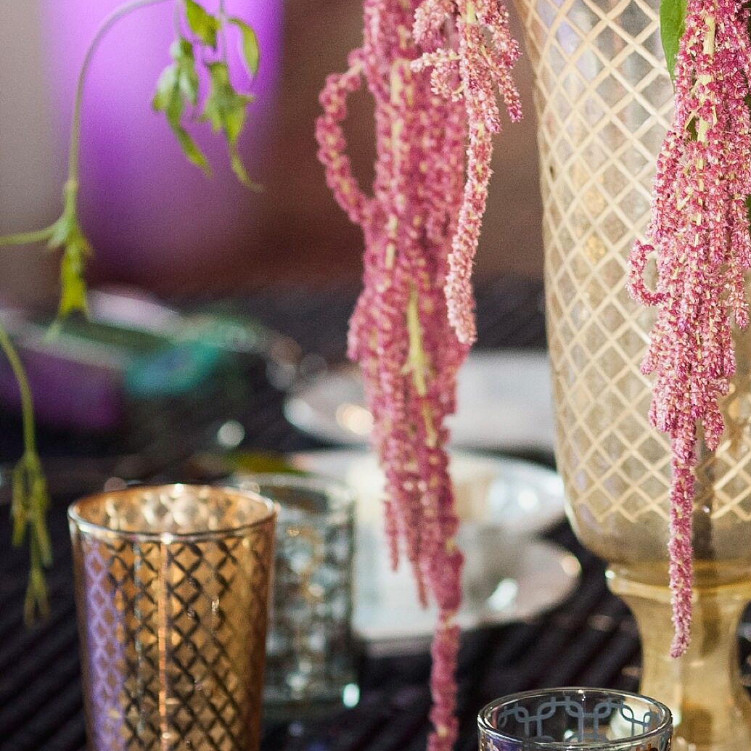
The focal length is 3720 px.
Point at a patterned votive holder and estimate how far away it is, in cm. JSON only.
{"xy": [170, 658], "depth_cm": 100.6}
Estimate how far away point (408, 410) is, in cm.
103.4
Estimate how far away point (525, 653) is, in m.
1.14
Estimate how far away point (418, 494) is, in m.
1.04
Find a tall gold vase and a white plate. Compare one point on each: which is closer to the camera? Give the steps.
Tall gold vase: pixel (615, 399), depth ≈ 100.4 cm
White plate: pixel (477, 405), depth ≈ 135.5 cm
Comparison: 100.4 < 135.5
Closer: tall gold vase
